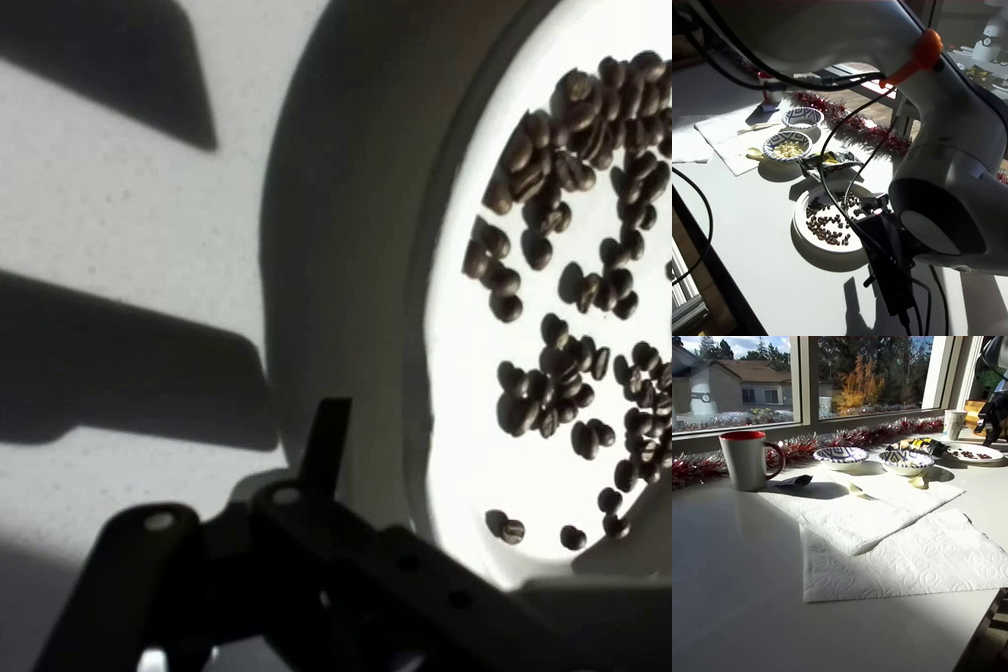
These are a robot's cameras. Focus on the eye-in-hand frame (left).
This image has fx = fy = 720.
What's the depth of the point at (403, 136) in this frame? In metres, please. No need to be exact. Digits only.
0.17

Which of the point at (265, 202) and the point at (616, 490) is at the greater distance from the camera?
point at (616, 490)

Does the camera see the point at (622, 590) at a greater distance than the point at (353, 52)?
no

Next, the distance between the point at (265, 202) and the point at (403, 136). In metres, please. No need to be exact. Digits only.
0.04

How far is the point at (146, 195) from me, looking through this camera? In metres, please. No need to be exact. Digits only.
0.14

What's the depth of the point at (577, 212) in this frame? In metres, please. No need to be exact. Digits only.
0.21

